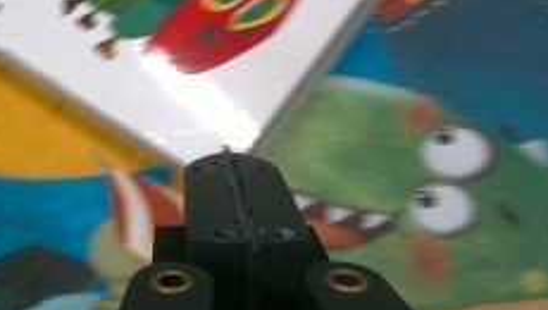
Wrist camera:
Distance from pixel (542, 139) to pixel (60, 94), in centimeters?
Approx. 10.9 centimeters.
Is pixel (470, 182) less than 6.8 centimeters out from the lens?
No.
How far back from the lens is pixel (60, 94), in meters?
Approx. 0.126 meters.
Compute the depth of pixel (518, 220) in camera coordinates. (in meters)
Approx. 0.108 meters.
